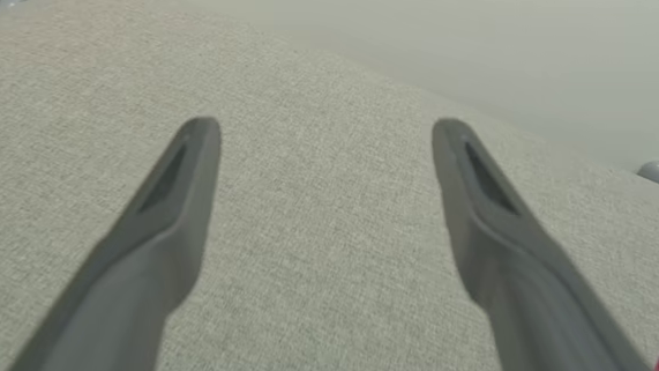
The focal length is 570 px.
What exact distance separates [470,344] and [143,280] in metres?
0.212

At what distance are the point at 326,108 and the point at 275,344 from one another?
183mm

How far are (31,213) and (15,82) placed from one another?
0.360 ft

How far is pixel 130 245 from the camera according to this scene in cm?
7.7

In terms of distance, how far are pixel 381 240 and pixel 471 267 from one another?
8.32 inches

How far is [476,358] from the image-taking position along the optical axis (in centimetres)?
25.5

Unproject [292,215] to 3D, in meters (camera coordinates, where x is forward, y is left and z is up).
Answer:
(0.293, 0.018, -0.014)

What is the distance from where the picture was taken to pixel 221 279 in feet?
0.843

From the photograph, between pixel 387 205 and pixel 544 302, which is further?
pixel 387 205

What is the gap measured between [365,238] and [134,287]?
22.5cm

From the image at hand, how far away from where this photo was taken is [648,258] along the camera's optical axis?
1.108ft

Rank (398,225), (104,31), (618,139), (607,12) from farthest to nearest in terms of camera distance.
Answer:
(618,139) > (607,12) > (104,31) > (398,225)

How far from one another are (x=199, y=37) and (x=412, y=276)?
9.93 inches

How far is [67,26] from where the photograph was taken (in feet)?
1.300

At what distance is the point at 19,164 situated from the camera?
28.3 centimetres

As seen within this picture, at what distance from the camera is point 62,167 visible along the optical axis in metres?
0.287

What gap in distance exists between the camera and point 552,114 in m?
0.705

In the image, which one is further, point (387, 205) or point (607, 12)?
point (607, 12)

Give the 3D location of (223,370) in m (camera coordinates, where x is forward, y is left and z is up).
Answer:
(0.228, 0.040, -0.069)

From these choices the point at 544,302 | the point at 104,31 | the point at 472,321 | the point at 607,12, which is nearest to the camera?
the point at 544,302

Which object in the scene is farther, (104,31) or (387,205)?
(104,31)

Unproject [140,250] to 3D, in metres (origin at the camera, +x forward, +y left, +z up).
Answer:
(0.076, 0.025, -0.008)

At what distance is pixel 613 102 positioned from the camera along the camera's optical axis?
66.8 cm
